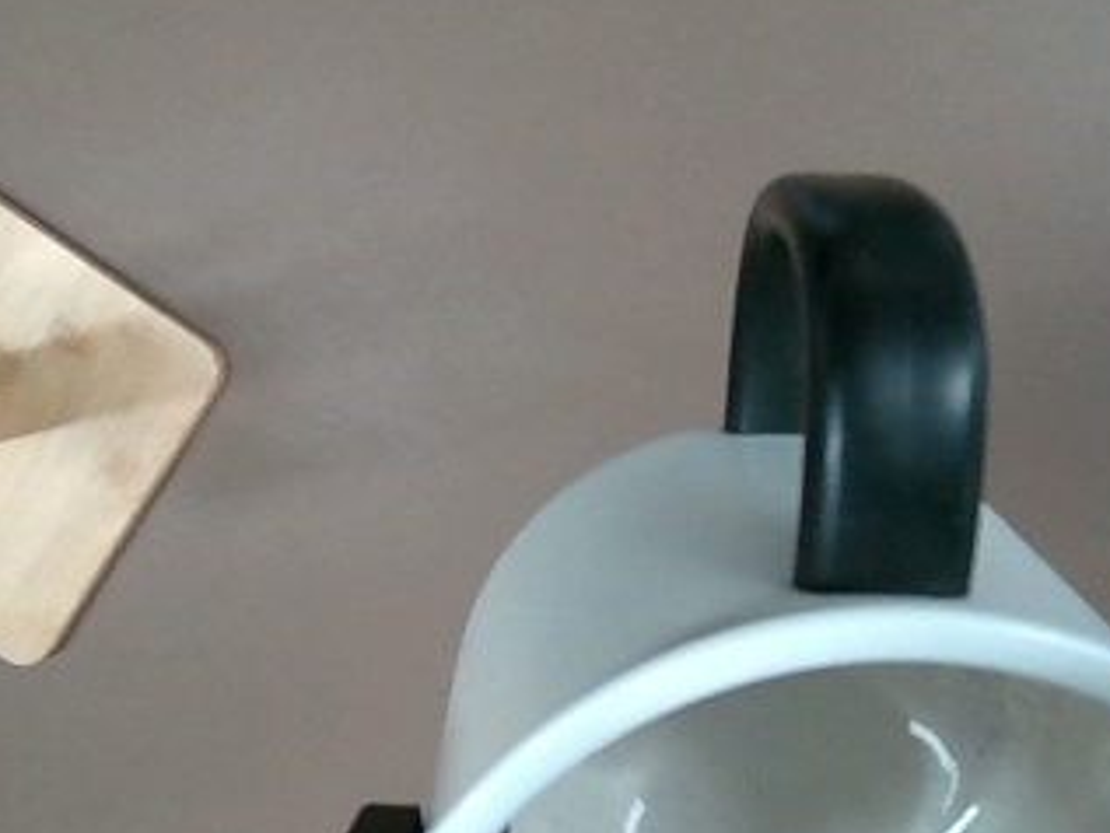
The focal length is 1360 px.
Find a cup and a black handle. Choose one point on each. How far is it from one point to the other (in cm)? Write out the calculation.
Cup: pixel (796, 736), depth ~ 20.3 cm
Black handle: pixel (859, 348), depth ~ 12.0 cm
Gap across the image ~ 5.5 cm
Depth gap = 20.3 - 12.0 = 8.3 cm
Total distance = sqrt(gap across the image**2 + depth gap**2) = sqrt(5.5**2 + 8.3**2) = 10.0 cm
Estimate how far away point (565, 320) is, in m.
0.539
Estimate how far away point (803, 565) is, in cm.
12.4
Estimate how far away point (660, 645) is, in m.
0.119
